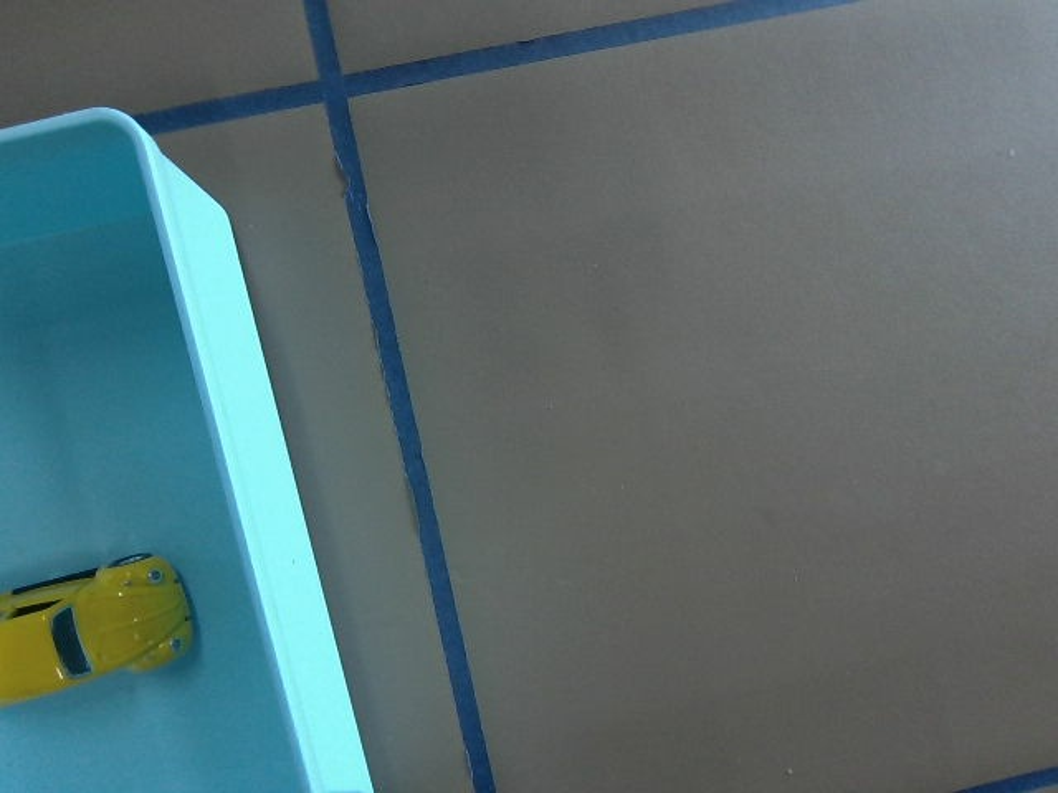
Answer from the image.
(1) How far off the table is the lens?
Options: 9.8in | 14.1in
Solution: 14.1in
